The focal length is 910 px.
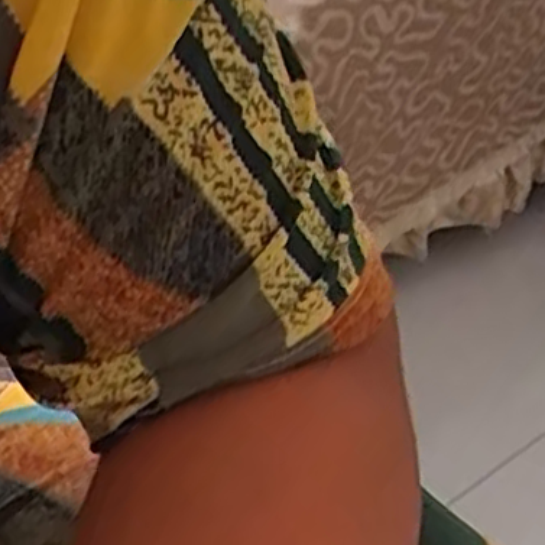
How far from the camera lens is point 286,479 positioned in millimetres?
245

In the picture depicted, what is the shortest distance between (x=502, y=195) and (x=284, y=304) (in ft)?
3.506

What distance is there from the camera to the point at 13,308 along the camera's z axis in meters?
0.246

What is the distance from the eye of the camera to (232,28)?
0.221 m

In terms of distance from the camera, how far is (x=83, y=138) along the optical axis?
21.1 cm

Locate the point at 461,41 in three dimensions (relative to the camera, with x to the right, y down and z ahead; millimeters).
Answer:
(219, -267, 1038)

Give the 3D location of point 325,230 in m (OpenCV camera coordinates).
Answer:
(0.015, -0.012, 0.258)

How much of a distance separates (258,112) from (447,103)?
2.854ft

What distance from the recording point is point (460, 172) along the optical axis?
1.175m

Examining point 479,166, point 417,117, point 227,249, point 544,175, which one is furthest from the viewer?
point 544,175

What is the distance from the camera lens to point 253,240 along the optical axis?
24.0cm

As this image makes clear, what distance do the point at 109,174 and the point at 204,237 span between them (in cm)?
3.1

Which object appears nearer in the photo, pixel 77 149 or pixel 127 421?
pixel 77 149

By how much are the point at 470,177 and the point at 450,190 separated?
38 millimetres

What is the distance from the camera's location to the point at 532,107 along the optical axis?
4.198 ft

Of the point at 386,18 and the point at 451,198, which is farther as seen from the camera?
the point at 451,198

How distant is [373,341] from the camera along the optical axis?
10.93 inches

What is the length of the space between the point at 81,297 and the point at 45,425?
13.6 cm

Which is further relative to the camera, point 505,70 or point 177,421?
point 505,70

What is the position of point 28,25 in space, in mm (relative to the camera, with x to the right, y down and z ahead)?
(-53, -53, 192)

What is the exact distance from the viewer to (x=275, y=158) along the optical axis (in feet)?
0.790

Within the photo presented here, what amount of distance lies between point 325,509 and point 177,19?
0.435 feet

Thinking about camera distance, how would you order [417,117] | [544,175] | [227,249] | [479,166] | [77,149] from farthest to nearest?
[544,175]
[479,166]
[417,117]
[227,249]
[77,149]
